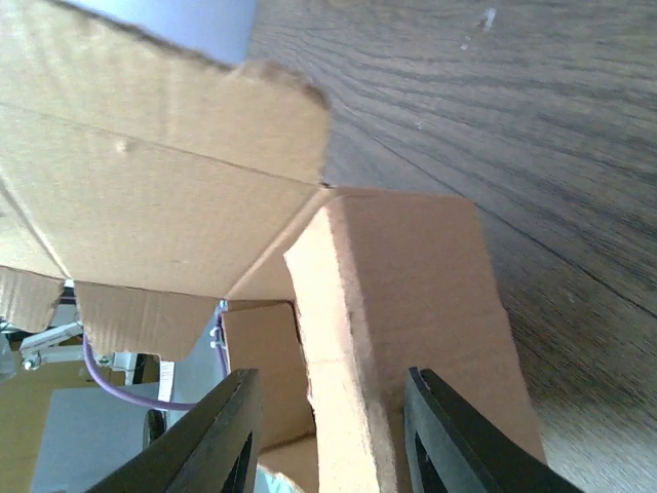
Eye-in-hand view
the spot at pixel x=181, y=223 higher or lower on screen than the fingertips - higher
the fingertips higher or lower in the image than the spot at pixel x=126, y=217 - lower
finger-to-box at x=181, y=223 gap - 73 millimetres
